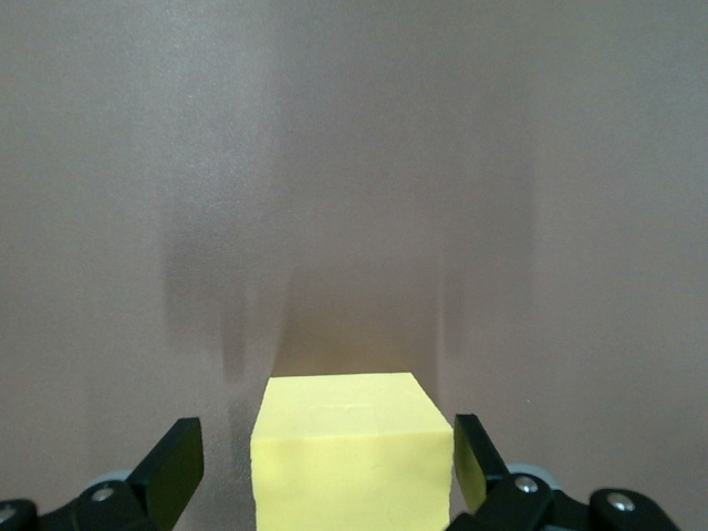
> How far sideways must you move the gripper to be aligned with the yellow block? A rough figure will do. Tell me briefly.
9 millimetres right, approximately.
> The yellow block is how far from the camera? A rough figure will do. Tell me briefly.
Roughly 129 millimetres.
